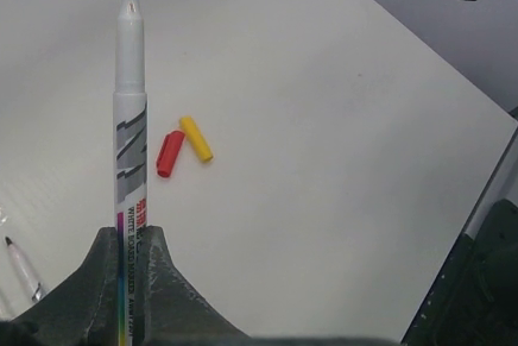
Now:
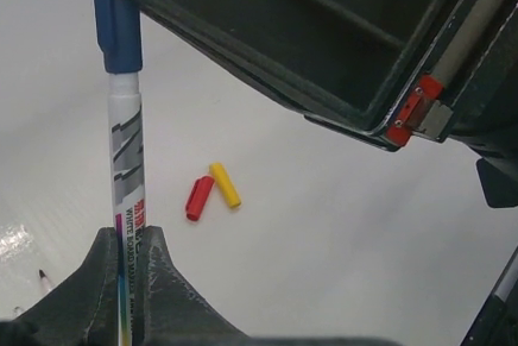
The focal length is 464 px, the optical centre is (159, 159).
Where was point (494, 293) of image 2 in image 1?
[465, 231]
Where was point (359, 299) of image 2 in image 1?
[334, 245]
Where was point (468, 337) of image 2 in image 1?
[440, 275]
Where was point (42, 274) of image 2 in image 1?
[9, 242]
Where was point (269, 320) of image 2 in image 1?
[245, 272]
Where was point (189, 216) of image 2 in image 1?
[160, 173]
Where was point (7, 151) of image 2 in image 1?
out of view
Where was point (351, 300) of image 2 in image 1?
[326, 246]
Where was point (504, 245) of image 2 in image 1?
[473, 183]
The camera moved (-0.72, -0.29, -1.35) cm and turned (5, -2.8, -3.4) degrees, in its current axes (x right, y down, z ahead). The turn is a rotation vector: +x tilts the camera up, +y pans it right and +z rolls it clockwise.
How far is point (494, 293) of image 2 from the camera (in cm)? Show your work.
In image 1: (465, 231)
Lens distortion: too large to triangulate
Depth ≈ 42.2 cm
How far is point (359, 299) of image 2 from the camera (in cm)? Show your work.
In image 1: (334, 245)
Lens distortion: small
With the camera's turn undone = (334, 245) rotated by (-5, 2.8, 3.4) degrees = (358, 301)
Disparity in y = 301 - 299 = 2 px, too small to triangulate
Depth ≈ 38.2 cm
